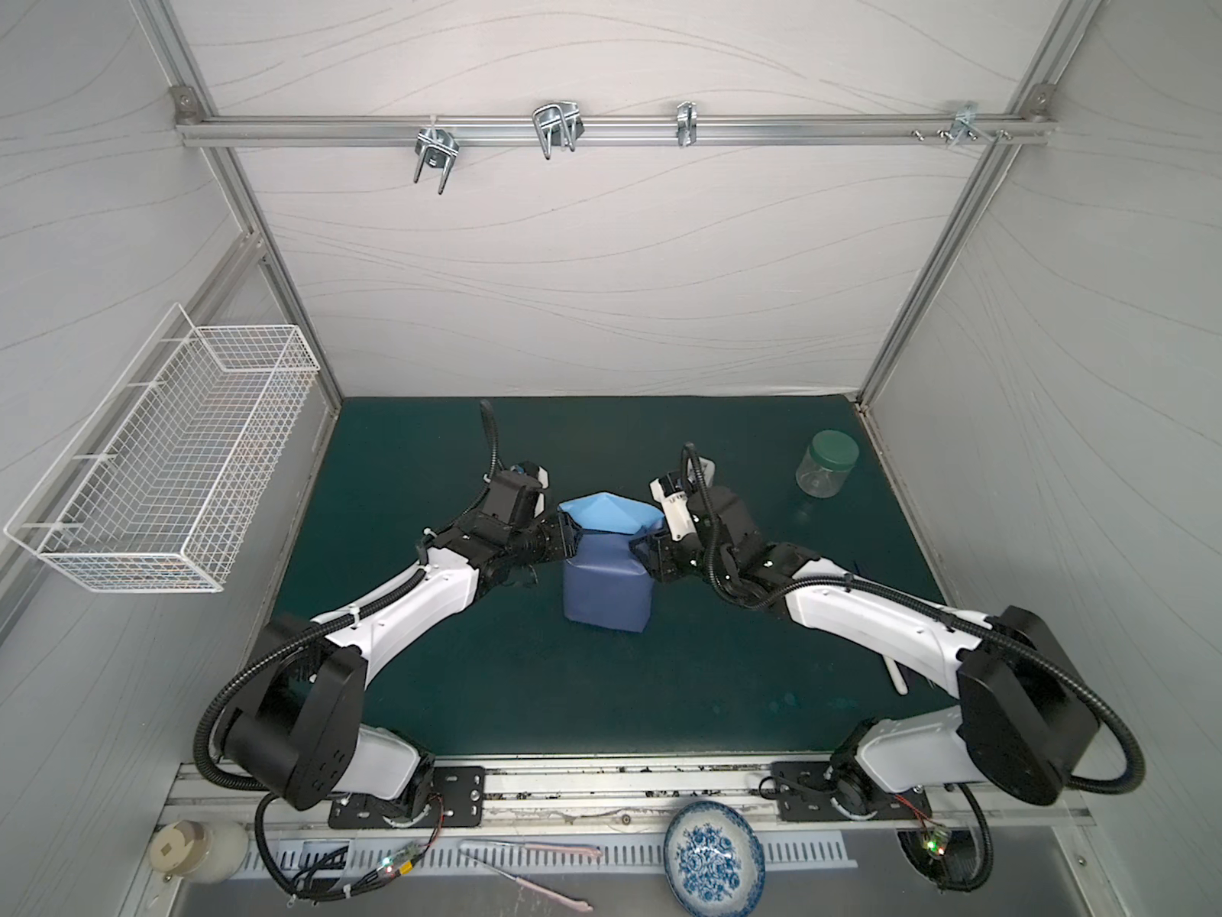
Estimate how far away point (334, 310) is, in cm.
110.0
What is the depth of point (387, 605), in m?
0.507
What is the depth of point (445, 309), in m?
1.102
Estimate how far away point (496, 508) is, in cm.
68.7
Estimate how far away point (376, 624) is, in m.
0.490
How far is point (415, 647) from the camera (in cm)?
54.3
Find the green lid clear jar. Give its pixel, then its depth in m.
(825, 470), 1.027 m
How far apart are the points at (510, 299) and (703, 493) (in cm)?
62.5
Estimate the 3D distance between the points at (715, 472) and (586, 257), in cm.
46.8
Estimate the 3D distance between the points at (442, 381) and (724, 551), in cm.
79.5
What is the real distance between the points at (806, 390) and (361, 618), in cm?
109.6
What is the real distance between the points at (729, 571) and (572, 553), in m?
0.232
